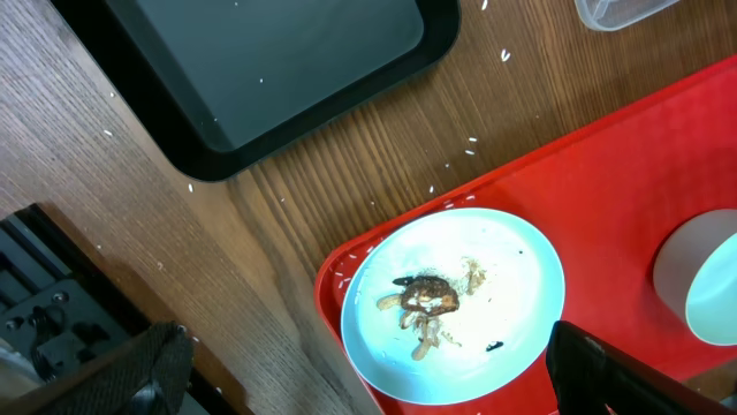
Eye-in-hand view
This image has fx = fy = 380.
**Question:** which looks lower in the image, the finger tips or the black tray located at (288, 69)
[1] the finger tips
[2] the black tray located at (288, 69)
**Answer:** [1] the finger tips

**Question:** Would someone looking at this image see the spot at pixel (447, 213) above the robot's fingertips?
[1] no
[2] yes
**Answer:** [2] yes

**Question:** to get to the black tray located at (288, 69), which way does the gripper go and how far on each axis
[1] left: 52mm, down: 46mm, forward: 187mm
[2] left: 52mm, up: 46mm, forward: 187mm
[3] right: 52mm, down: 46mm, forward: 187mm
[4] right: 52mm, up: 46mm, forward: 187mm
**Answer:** [2] left: 52mm, up: 46mm, forward: 187mm

